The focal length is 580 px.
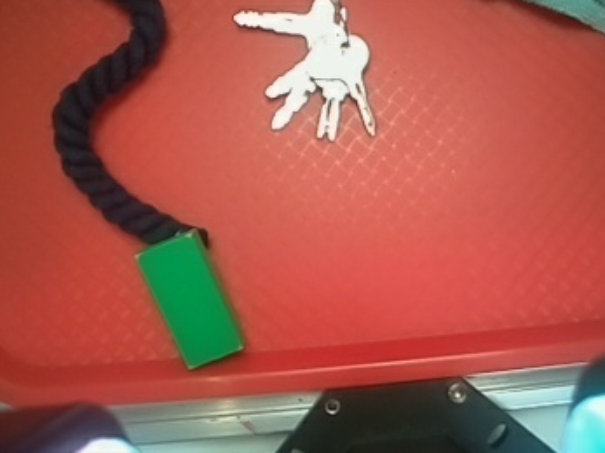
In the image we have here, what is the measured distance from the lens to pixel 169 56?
29.8cm

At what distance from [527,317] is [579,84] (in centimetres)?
12.1

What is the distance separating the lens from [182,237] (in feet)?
0.898

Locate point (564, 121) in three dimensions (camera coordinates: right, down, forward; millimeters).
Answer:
(131, -53, 277)

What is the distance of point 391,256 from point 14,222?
0.190 m

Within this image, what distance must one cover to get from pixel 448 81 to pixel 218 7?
0.123 meters

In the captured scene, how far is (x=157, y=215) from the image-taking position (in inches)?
11.25

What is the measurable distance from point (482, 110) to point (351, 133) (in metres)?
0.066

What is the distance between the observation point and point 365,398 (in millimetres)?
263

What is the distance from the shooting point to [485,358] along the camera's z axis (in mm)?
262

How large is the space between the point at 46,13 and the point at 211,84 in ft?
0.319

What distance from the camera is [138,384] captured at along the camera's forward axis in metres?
0.279

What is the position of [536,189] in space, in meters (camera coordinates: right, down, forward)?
(0.115, -0.019, 0.276)

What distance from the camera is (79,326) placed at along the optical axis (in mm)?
292

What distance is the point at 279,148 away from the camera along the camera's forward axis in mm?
289

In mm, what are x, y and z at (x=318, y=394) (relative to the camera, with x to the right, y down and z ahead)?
(7, 82, 279)

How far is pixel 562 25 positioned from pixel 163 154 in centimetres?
21.3

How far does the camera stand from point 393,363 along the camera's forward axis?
265 mm
